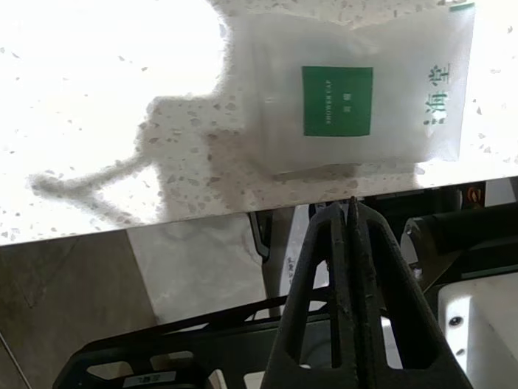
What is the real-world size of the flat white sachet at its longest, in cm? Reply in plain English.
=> Measured end to end, the flat white sachet is approximately 9.0 centimeters.
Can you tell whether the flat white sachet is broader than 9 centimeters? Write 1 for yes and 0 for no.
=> 0
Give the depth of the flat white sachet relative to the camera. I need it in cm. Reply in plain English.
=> Looking through the camera, the flat white sachet is about 19.3 centimeters away.
